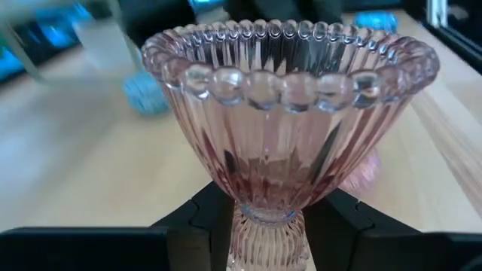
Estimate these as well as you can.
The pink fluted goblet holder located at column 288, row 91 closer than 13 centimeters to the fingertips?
yes
